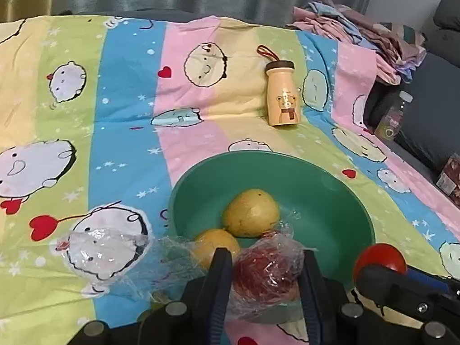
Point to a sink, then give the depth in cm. This image doesn't seem to have a sink in it.
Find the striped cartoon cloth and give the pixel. [54, 145]
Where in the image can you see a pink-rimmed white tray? This image doesn't seem to have a pink-rimmed white tray in it.
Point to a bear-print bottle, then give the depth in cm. [283, 93], 54.9 cm
